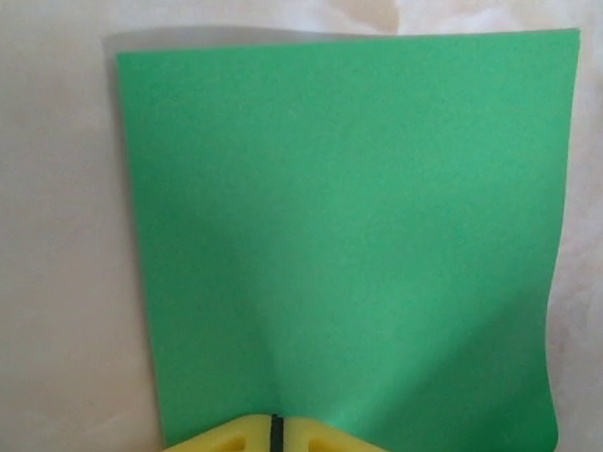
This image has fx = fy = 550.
Pick the nearer of the surface at x=471, y=329 and the surface at x=325, y=445.
Answer: the surface at x=325, y=445
Which one's nearer, the surface at x=231, y=3 or the surface at x=425, y=346?
Answer: the surface at x=231, y=3
Estimate, in the real 3D scene, the distance from the surface at x=325, y=445 to the surface at x=231, y=3.
Answer: 6.3 centimetres
Please estimate how far the surface at x=471, y=329 lies from the surface at x=398, y=116.
Answer: 5.1 centimetres
Give me the range from the camera to the surface at x=385, y=57.
Answer: 8.8 centimetres
Say whether the surface at x=123, y=140 sits closer to the lens than the surface at x=398, y=116 does.
Answer: yep
